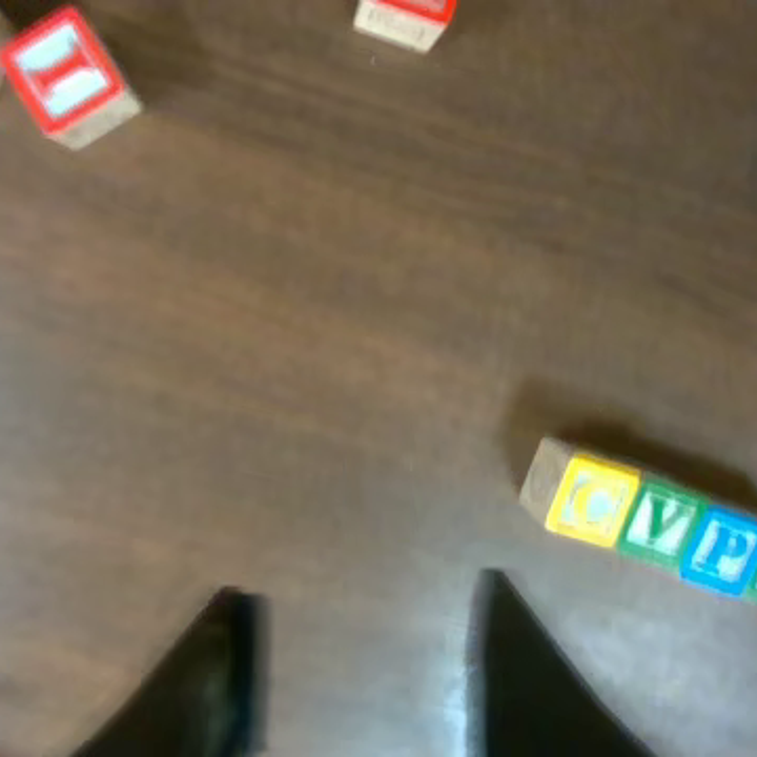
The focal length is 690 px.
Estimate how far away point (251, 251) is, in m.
0.260
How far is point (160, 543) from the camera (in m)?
0.278
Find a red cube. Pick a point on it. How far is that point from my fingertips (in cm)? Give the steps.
Where the fingertips would meet: at (337, 621), depth ≈ 9.5 cm
Red cube: at (72, 74), depth ≈ 21.6 cm
Forward = object depth - fingertip depth = 21.6 - 9.5 = 12.1 cm
Right of the fingertips ≈ -8.6 cm
Down from the fingertips ≈ -13.1 cm
Total distance = sqrt(forward^2 + right^2 + down^2) = sqrt(12.1^2 + (-8.6)^2 + (-13.1)^2) = 19.8 cm
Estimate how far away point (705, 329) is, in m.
0.281
